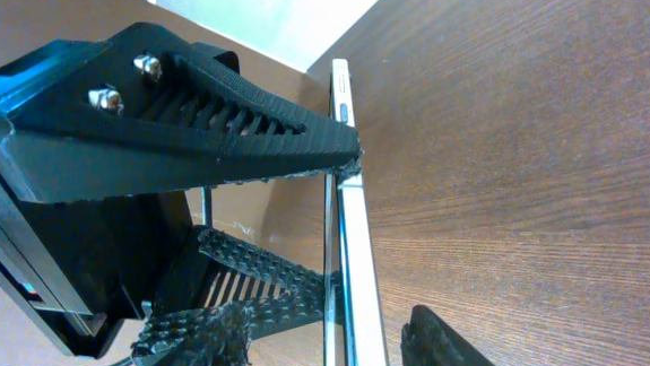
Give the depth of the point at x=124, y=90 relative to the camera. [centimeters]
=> About 9.2 cm from the camera.
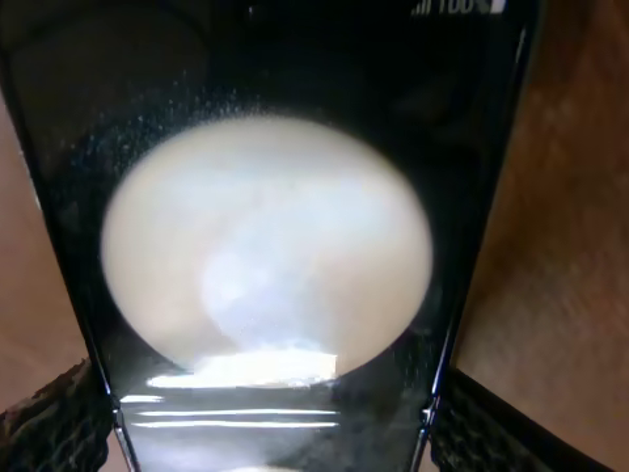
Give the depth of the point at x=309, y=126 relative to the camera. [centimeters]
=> About 6.6 cm from the camera.
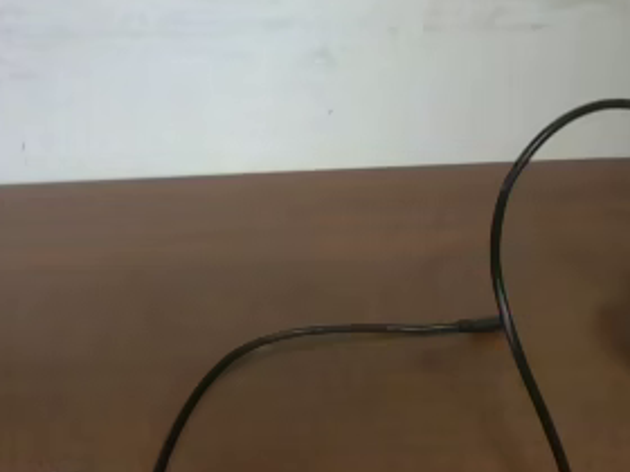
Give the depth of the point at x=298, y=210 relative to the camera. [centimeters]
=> About 57.8 cm from the camera.
